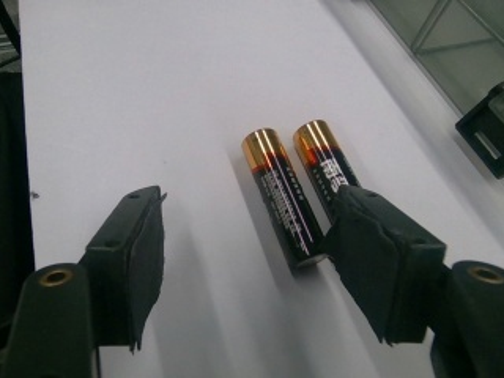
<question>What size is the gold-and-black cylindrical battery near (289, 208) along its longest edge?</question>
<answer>0.051 meters</answer>
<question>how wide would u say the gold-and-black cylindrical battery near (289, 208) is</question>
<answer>0.012 meters</answer>
